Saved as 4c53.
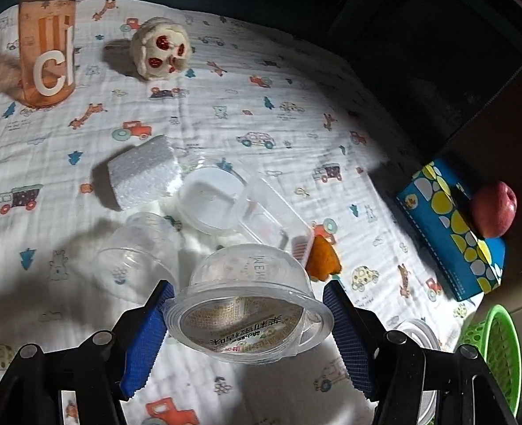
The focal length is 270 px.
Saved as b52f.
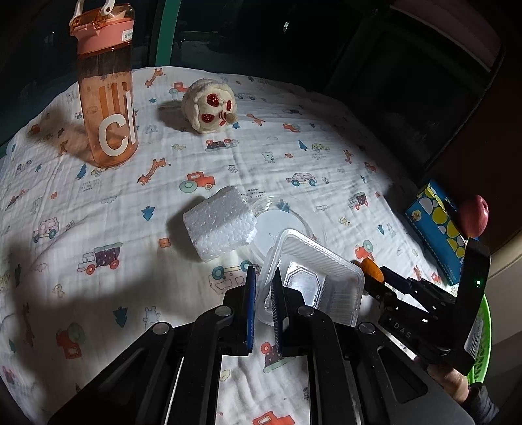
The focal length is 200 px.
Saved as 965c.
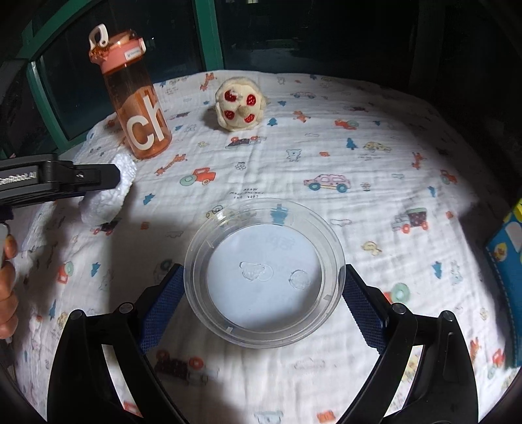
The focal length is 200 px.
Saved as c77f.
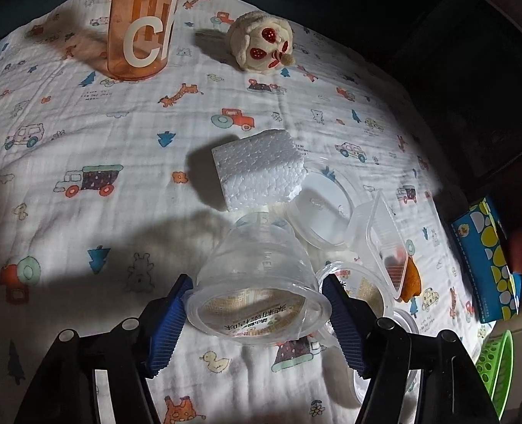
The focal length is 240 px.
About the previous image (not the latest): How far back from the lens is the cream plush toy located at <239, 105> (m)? About 0.254 metres
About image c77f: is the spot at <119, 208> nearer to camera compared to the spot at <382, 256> Yes
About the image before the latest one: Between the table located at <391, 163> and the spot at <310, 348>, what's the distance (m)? About 0.249 metres
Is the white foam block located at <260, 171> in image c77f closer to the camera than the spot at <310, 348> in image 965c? No
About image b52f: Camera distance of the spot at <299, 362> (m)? About 0.157 metres
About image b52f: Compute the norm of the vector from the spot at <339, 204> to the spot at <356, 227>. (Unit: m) About 0.044 metres
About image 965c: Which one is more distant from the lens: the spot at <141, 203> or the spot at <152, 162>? The spot at <152, 162>
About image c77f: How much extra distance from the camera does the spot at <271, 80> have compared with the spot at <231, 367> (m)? About 0.160 metres
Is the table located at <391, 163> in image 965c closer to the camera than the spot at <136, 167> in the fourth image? No
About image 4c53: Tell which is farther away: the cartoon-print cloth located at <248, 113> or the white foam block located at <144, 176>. The cartoon-print cloth
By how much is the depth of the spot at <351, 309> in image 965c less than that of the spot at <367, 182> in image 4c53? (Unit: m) 0.305 metres
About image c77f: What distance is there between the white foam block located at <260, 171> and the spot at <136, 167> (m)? About 0.096 metres
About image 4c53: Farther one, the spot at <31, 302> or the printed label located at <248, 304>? The spot at <31, 302>
